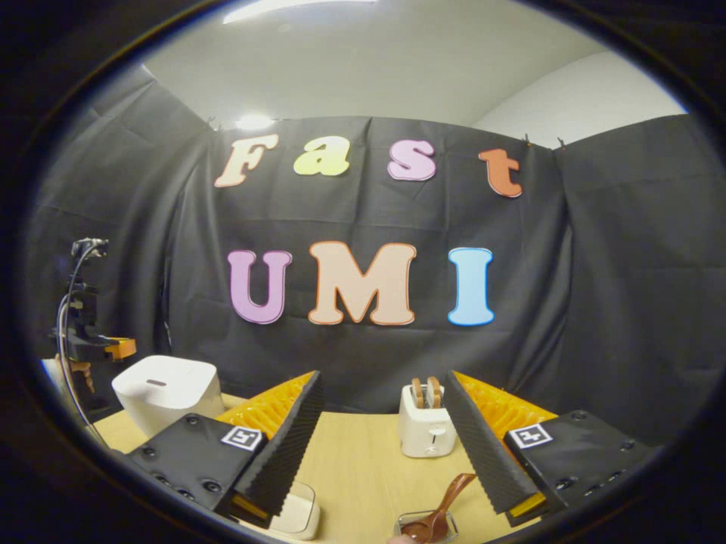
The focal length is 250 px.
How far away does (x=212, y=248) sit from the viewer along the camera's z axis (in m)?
0.843

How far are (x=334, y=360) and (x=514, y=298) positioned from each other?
68.6cm

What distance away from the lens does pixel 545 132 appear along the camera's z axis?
101.1 cm

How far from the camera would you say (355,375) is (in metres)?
0.765

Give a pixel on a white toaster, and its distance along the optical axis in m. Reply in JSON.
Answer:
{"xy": [423, 428], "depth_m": 0.401}

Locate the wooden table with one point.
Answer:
(364, 468)

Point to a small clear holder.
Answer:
(426, 524)

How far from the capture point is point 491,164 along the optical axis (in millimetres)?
899

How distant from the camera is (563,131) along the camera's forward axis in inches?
34.11

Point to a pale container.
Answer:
[296, 514]

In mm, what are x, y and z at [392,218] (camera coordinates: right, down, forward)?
(103, -220, 859)

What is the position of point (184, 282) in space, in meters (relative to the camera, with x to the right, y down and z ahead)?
(-0.739, 0.044, 0.798)

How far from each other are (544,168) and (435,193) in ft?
2.247

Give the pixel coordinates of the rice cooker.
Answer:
(165,389)

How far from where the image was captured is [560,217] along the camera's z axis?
30.55 inches

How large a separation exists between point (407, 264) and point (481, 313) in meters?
0.323

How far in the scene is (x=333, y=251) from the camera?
2.735 ft

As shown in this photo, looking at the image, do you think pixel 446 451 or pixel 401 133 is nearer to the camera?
pixel 446 451

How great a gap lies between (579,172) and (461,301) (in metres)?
0.973

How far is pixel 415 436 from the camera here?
404 mm

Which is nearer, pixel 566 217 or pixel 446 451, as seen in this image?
pixel 446 451
